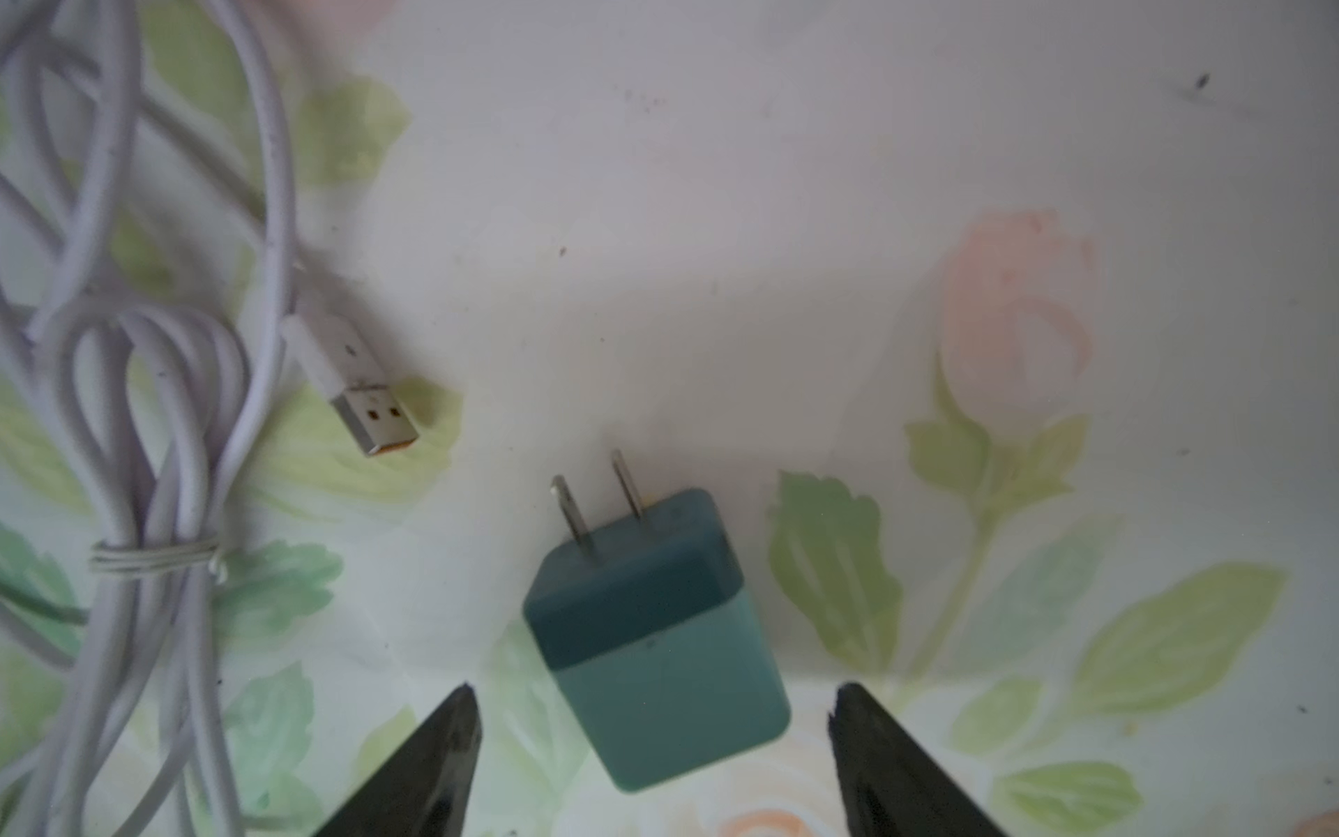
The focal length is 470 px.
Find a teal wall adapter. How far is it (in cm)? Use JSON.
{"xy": [653, 639], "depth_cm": 9.2}
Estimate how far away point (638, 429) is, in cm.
10.7
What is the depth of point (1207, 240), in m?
0.097
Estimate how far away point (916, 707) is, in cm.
12.1
